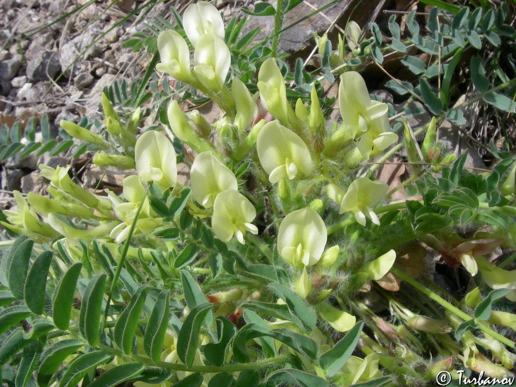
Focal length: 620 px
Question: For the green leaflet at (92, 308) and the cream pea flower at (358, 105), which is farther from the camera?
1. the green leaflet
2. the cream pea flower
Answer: 2

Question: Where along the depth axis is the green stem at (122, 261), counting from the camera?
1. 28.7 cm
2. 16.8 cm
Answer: 2

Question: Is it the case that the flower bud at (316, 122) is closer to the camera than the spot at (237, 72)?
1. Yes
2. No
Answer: 1

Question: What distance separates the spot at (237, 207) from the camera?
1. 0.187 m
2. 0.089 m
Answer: 1

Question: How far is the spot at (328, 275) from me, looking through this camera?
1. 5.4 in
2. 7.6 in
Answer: 2

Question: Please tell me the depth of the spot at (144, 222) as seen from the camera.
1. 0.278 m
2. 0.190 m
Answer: 2

